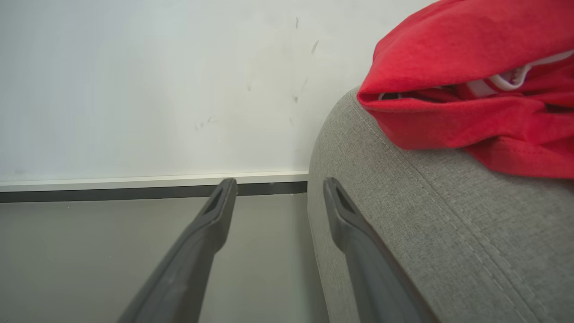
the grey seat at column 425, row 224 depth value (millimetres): 120
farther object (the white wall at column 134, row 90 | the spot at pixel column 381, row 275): white wall at column 134, row 90
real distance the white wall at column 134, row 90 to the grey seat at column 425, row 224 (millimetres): 477
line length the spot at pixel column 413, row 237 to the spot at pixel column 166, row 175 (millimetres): 514
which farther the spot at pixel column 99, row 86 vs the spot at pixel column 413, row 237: spot at pixel column 99, row 86
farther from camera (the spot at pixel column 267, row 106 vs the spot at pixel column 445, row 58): spot at pixel column 267, row 106
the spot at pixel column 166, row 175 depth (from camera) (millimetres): 495
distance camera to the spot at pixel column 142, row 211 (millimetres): 496
